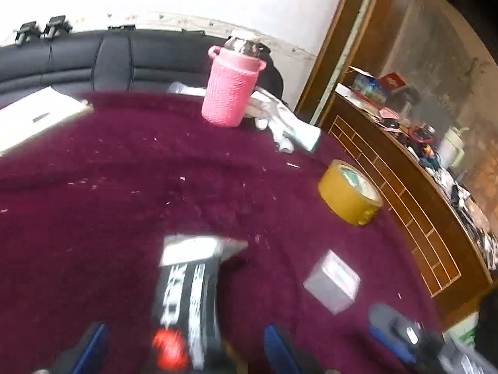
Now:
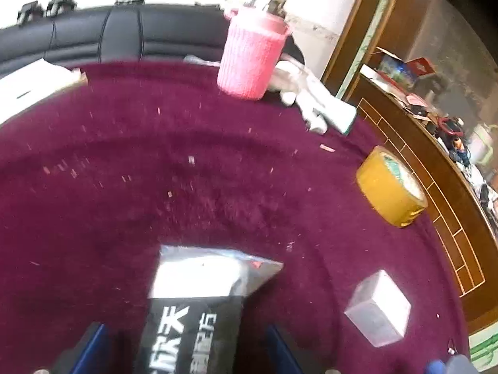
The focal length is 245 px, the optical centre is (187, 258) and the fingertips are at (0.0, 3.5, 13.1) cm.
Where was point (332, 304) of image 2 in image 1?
[293, 281]
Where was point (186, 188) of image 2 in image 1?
[179, 199]
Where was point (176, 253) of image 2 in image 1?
[175, 239]
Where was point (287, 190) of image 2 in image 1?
[257, 199]
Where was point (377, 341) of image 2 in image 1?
[332, 306]
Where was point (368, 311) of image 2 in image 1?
[323, 282]
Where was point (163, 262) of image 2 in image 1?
[166, 247]
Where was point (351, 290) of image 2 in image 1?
[309, 269]
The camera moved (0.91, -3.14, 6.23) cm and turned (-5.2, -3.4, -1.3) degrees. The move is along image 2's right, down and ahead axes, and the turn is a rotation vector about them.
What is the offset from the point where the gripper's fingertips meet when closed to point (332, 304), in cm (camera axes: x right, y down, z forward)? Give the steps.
Match in image 1: (293, 281)
Lens distortion: too large to triangulate
Depth by eye ≈ 16.4 cm
Right of the camera ≈ 11.3 cm
Down from the camera ≈ 3.6 cm
Offset = (right, down, depth) − fingertips = (11.3, 3.6, 16.4) − (0.0, 3.5, 13.1) = (11.3, 0.1, 3.3) cm
Would the fingertips close on that exact spot? no
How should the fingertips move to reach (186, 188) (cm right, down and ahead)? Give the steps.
Match in image 1: (179, 199)
Lens distortion: small
Without the rotation = (179, 199) rotated by (5.2, 3.4, 1.3) degrees = (195, 175)
Shift in y = 175 − 188 = -13 px
Pixels from centre = 175 − 258 = -83 px
Depth = (focal length × move down − pixels from centre × move ahead) / shift = (245 × (-3.14) − (-83) × 6.23) / (-13) = (-769.3 − (-517.09)) / (-13) = -252.21 / (-13) = 19.4 cm
Right of the camera ≈ -0.1 cm
Down from the camera ≈ -5.7 cm
Offset = (right, down, depth) − fingertips = (-0.1, -5.7, 19.4) − (0.0, 3.5, 13.1) = (-0.1, -9.2, 6.3) cm
Would the fingertips close on that exact spot? no
